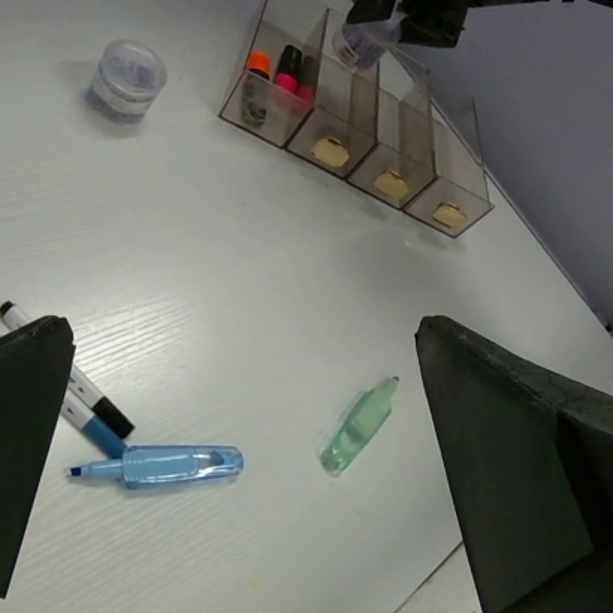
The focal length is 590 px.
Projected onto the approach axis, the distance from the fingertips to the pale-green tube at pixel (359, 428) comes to 0.11 meters.
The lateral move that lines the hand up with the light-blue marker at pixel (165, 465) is 0.06 meters to the left.
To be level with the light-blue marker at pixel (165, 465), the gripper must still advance 0.06 meters.
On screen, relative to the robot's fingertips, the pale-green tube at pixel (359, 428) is lower.
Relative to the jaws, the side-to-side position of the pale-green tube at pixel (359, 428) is 0.08 meters to the right.
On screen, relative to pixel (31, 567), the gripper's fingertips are higher.
